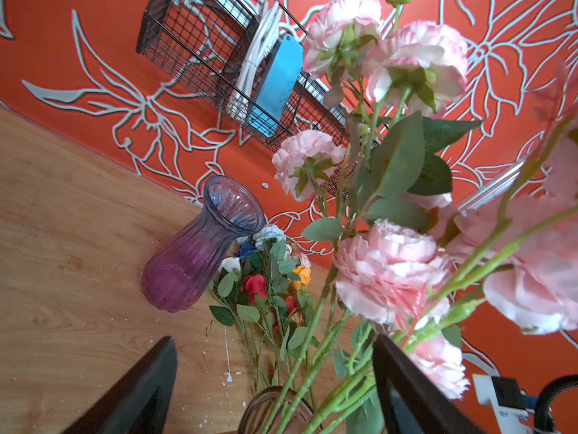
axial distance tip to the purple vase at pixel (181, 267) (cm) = 23
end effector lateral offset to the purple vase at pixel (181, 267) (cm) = left 13
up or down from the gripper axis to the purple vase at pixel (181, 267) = down
